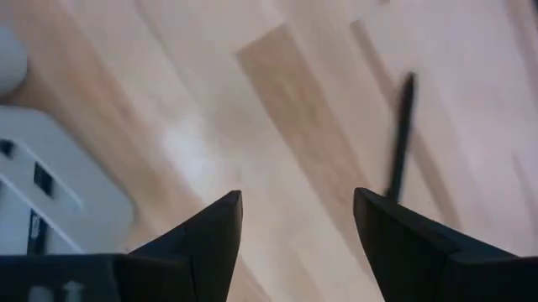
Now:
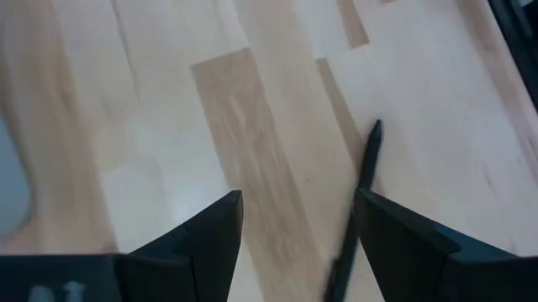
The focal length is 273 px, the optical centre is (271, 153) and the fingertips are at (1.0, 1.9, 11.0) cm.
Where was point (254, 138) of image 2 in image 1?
[307, 112]
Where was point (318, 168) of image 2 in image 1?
[364, 123]
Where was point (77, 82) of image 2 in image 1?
[129, 92]
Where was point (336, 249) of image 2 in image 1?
[385, 183]
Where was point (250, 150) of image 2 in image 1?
[307, 122]
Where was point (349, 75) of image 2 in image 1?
[382, 33]
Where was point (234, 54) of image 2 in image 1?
[272, 34]
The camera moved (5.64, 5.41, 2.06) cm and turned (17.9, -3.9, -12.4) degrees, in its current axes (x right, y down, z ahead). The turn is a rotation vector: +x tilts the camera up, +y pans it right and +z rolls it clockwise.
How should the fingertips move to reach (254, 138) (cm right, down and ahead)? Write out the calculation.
Same point in image 1: (307, 112)
Lens distortion: small
Without the rotation = (307, 112) rotated by (-17.9, 3.9, 12.4) degrees = (325, 208)
Parallax in x = 325 - 254 = 71 px
Pixels from centre = 325 - 271 = 54 px
Depth = (focal length · move right - pixels from centre · move ahead) / parallax = (273 · 5.64 - 54 · 2.06) / 71 = (1539.72 - 111.24) / 71 = 1428.48 / 71 = 20.1 cm
Right of the camera = (x - centre x) · depth / focal length = (254 - 271) · 20.1 / 273 = -1.3 cm
Down from the camera = (y - centre y) · depth / focal length = (138 - 153) · 20.1 / 273 = -1.1 cm
Offset = (right, down, depth) - fingertips = (-1.3, -1.1, 20.1) - (1.0, 1.9, 11.0) = (-2.3, -3.0, 9.1) cm
Between the fingers? no
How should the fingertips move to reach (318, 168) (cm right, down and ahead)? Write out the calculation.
Same point in image 1: (364, 123)
Lens distortion: small
Without the rotation = (364, 123) rotated by (-17.9, 3.9, 12.4) degrees = (383, 233)
Parallax in x = 383 - 318 = 65 px
Pixels from centre = 383 - 271 = 112 px
Depth = (focal length · move right - pixels from centre · move ahead) / parallax = (273 · 5.64 - 112 · 2.06) / 65 = (1539.72 - 230.72) / 65 = 1309 / 65 = 20.1 cm
Right of the camera = (x - centre x) · depth / focal length = (318 - 271) · 20.1 / 273 = 3.5 cm
Down from the camera = (y - centre y) · depth / focal length = (168 - 153) · 20.1 / 273 = 1.1 cm
Offset = (right, down, depth) - fingertips = (3.5, 1.1, 20.1) - (1.0, 1.9, 11.0) = (2.5, -0.8, 9.1) cm
Between the fingers? no
